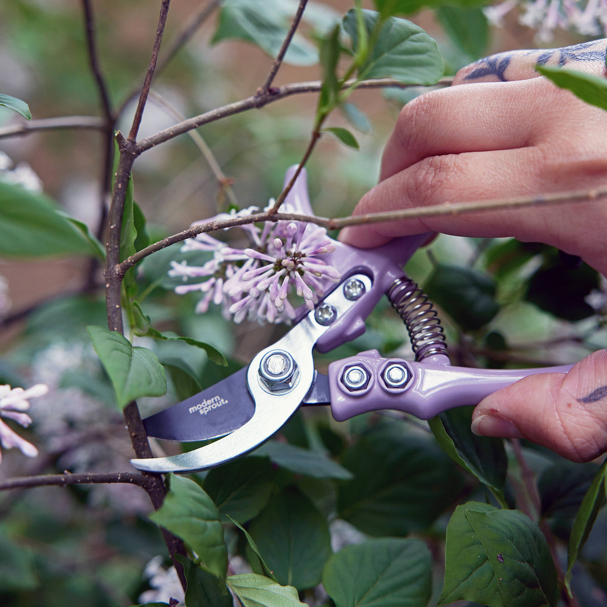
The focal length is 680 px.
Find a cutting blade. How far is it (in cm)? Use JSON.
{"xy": [219, 409], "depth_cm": 20.1}
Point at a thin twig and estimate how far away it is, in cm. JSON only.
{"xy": [261, 102], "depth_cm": 20.7}
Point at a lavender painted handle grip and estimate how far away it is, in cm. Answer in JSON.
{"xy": [418, 388], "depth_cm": 19.7}
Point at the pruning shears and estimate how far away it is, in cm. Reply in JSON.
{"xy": [343, 382], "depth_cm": 20.1}
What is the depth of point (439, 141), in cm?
19.7
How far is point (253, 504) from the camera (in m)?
0.205
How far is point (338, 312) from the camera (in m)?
0.211
